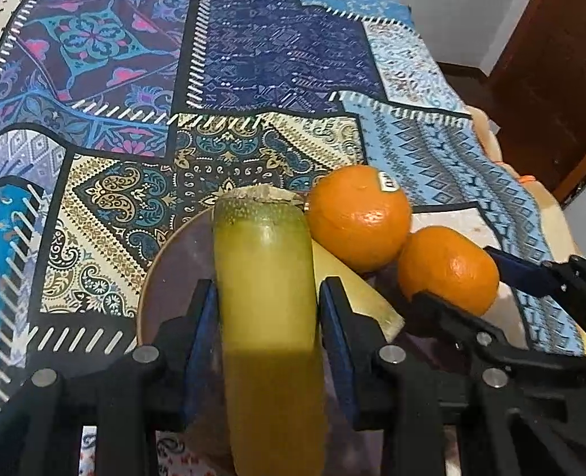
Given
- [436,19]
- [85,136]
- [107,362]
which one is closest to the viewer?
[107,362]

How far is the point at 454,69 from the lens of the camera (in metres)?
1.744

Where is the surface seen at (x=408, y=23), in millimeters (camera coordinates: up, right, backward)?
(298, 171, -408)

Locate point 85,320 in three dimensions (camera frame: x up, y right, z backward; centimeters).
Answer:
(-4.6, -10.6, -15.5)

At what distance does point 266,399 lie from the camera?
109mm

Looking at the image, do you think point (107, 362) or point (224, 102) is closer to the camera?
point (107, 362)

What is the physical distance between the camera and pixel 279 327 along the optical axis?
0.343 feet

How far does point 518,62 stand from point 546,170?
64.9cm

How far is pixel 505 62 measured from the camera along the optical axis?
63.45 inches

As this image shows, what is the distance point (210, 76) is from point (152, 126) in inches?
3.33

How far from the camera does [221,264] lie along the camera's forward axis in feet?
0.375

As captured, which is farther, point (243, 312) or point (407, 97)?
point (407, 97)

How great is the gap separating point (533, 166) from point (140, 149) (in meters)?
2.077

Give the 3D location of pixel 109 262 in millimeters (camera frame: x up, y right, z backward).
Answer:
(-16, -103, -177)

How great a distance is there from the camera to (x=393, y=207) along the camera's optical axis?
19.5 centimetres

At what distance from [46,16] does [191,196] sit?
0.809 feet

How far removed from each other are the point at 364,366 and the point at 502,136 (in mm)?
2168

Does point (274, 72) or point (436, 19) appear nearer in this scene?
point (274, 72)

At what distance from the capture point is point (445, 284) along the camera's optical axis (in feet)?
0.545

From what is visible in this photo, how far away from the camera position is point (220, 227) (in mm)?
120

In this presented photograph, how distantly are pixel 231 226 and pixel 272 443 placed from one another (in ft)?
0.261

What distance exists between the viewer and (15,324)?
13.7 centimetres

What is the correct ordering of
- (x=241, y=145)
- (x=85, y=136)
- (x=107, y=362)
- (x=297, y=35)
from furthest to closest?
(x=297, y=35) → (x=241, y=145) → (x=85, y=136) → (x=107, y=362)
